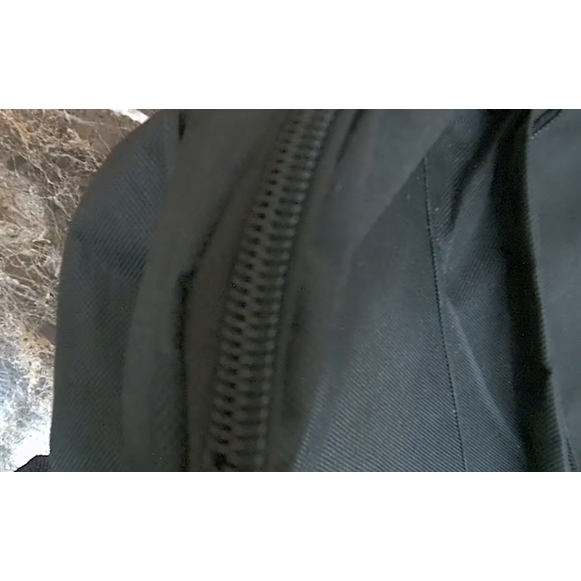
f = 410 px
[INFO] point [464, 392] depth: 17 cm
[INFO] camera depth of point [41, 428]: 21 cm
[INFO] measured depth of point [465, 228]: 17 cm
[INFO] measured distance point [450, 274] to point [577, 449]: 9 cm
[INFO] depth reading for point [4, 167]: 19 cm
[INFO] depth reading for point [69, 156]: 21 cm
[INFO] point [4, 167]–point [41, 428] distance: 14 cm
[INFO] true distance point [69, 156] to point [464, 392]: 22 cm
